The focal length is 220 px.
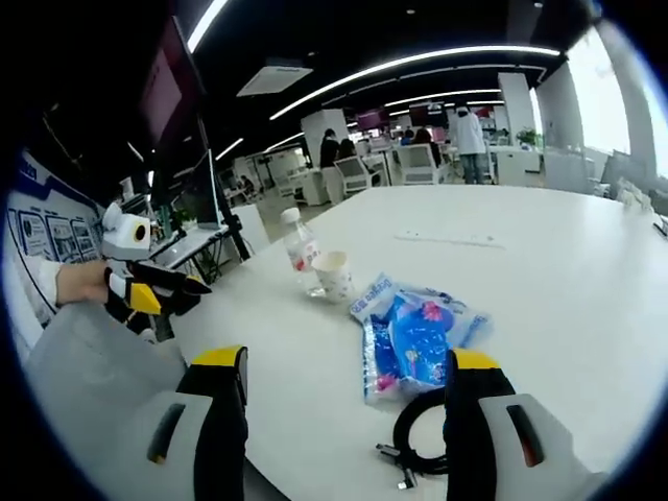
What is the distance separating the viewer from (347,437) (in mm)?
177

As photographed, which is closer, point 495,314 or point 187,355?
point 495,314

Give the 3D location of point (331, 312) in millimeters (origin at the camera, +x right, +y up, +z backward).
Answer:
(-23, -104, -382)

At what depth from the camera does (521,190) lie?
69.1 cm

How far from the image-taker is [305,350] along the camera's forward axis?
31.5cm

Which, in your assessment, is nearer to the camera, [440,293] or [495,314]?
[495,314]

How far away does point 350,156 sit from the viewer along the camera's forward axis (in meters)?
2.832

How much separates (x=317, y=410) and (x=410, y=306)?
0.613ft

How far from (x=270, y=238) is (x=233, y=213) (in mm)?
1365

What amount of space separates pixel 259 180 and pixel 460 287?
6141 mm

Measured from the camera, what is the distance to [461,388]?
66 mm

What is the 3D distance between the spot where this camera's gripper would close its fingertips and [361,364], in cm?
17.0

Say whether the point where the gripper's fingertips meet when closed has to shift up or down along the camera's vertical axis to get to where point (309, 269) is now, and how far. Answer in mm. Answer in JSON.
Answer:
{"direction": "up", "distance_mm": 26}

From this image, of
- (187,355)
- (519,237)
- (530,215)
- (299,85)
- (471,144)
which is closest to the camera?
(187,355)

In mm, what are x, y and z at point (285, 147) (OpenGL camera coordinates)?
(-1661, 3011, -5547)

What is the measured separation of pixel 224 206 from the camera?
70.3 centimetres

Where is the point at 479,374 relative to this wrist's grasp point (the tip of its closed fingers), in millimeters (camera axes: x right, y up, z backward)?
(47, 4, 57)

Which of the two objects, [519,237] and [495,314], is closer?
[495,314]

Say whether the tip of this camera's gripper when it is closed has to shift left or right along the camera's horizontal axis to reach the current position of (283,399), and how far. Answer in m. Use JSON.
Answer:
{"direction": "left", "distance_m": 0.092}

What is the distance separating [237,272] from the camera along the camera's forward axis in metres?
0.642

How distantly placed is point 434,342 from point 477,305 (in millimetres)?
120

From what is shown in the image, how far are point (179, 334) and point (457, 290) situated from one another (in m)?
0.628

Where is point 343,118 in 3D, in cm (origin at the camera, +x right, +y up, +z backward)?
(-0.8, 380.7, -533.0)

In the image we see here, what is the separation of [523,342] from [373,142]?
3.800 metres

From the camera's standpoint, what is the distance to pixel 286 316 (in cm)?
40.0

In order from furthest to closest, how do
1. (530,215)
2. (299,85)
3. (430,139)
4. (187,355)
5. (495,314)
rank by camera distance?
(299,85)
(430,139)
(530,215)
(187,355)
(495,314)

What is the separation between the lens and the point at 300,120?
530.5 centimetres
